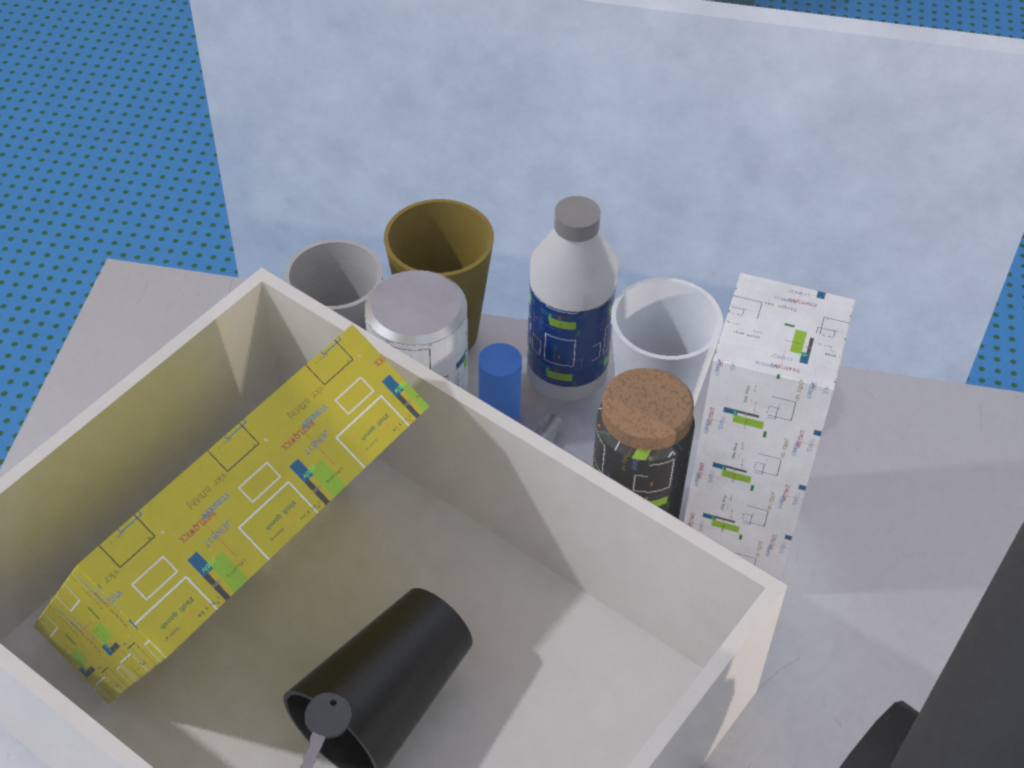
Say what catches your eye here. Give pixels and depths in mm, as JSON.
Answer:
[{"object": "cylinder", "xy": [501, 378], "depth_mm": 1005}, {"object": "jar", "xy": [646, 435], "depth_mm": 875}]

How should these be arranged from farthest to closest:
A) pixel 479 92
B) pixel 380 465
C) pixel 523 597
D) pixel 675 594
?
pixel 479 92, pixel 380 465, pixel 523 597, pixel 675 594

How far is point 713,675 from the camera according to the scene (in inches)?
31.04

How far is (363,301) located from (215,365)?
0.105 metres

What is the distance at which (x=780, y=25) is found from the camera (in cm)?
118.4

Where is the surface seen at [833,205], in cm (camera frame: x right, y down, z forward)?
(28.4, -15.8, 131.4)

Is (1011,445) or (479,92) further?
(479,92)

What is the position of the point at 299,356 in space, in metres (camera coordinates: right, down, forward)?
(-0.144, -0.019, 1.004)

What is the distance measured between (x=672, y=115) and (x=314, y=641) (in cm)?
58.1

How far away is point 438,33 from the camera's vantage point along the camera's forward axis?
4.106 ft

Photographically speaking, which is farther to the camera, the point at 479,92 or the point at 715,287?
the point at 715,287

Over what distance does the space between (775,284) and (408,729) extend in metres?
0.331

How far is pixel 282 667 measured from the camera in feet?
3.016

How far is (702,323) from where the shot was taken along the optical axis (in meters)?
1.012

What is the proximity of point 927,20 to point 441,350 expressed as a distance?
6.917 ft

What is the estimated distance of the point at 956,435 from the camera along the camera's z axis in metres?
1.050

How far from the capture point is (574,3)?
1.204 m

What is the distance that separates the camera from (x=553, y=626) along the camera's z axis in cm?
94.1
